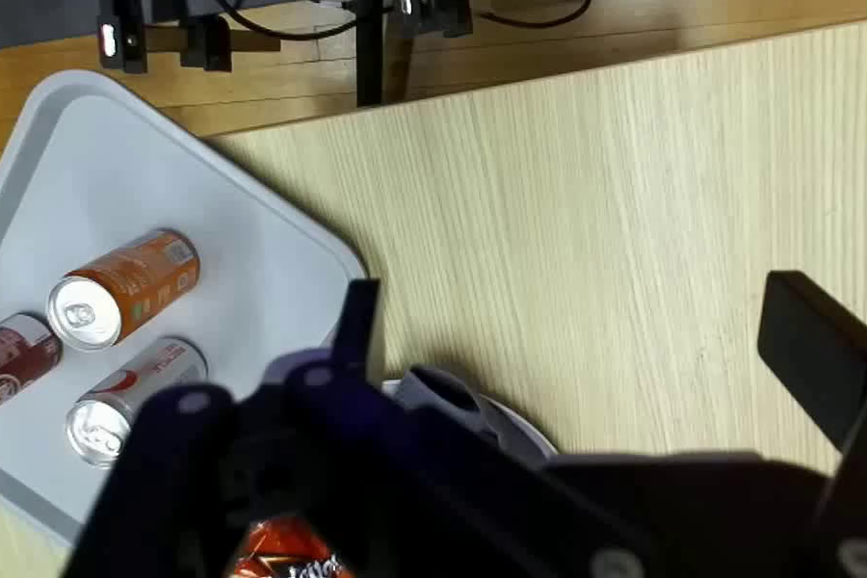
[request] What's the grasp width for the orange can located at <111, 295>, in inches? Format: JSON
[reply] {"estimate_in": 2.1}
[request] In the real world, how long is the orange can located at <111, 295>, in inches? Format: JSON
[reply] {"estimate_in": 4.4}
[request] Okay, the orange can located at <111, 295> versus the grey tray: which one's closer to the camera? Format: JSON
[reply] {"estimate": "orange can"}
